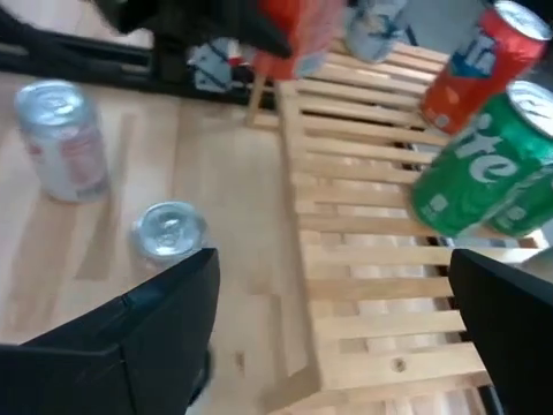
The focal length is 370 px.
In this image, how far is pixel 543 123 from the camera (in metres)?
0.214

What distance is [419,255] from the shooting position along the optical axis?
292mm

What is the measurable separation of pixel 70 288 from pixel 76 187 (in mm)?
102

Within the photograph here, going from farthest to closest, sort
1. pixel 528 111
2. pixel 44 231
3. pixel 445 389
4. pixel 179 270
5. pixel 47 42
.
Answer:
pixel 47 42
pixel 44 231
pixel 445 389
pixel 528 111
pixel 179 270

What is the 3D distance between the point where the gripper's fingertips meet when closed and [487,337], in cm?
4.0

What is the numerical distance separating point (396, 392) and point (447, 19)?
3403 millimetres

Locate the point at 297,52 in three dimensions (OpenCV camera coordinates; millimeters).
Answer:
(13, -93, 224)

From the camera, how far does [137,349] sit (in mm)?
66

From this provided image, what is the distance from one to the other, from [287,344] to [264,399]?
0.058 meters

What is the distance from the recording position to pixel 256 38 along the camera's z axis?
0.216m

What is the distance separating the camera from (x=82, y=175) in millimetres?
393

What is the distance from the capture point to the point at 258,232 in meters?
0.465

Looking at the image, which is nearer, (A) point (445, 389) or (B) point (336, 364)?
(B) point (336, 364)

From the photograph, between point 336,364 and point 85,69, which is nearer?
point 336,364

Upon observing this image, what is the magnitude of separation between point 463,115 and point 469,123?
0.122 m

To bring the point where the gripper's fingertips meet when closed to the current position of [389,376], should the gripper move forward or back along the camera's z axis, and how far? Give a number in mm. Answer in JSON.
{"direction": "forward", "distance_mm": 126}

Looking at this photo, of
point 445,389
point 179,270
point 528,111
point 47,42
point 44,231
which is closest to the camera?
point 179,270

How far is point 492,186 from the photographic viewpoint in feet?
0.799

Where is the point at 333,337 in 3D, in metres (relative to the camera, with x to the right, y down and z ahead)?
(0.037, 0.084, 0.241)

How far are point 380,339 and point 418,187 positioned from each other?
126 millimetres

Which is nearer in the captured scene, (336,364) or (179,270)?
(179,270)

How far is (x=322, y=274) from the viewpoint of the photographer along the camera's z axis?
26.4 centimetres

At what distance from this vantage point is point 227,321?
398 millimetres

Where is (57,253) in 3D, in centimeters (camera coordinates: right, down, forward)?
(-21.9, 4.6, 39.6)

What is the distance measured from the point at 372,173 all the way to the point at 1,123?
1.410 ft

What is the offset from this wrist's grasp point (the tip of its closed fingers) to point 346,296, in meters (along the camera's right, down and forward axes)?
(0.029, 0.045, 0.151)

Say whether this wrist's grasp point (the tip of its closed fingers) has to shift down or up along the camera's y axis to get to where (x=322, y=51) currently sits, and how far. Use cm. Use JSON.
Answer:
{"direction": "up", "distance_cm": 11.9}
